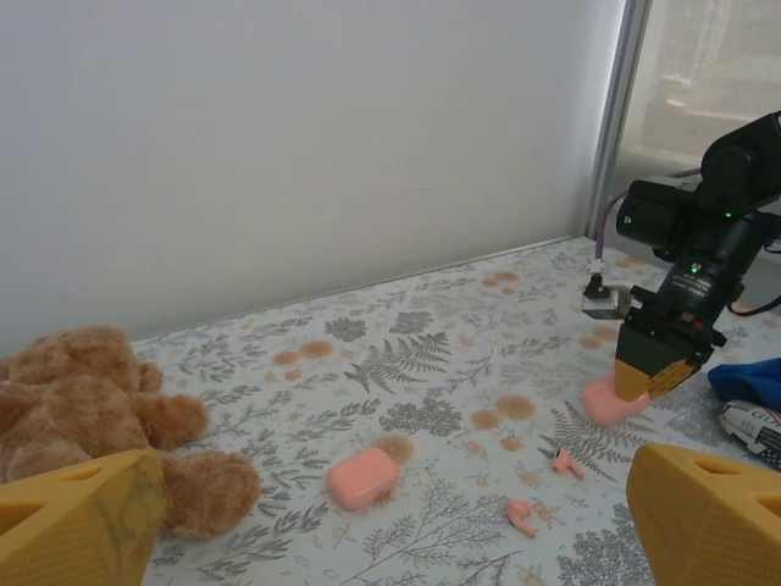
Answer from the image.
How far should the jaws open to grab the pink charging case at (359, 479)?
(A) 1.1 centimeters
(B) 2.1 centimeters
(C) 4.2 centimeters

C

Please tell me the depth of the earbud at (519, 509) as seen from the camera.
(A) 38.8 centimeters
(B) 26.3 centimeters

A

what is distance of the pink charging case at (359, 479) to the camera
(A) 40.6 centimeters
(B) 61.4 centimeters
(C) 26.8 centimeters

A

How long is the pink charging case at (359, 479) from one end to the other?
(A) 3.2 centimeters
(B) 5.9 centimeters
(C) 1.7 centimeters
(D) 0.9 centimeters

B

